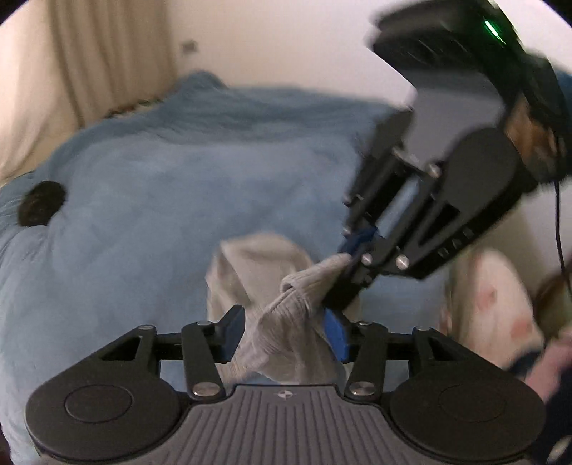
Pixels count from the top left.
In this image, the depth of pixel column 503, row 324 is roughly 0.317 m.
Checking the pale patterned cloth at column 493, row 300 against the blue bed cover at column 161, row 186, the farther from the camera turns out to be the blue bed cover.
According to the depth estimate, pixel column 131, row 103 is 1.331 m from the camera.
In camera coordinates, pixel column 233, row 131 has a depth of 1.023 m.
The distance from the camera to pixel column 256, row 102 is 1.026 m.
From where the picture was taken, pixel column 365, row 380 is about 0.063 m away.
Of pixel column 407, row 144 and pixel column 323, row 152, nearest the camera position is pixel column 407, row 144.
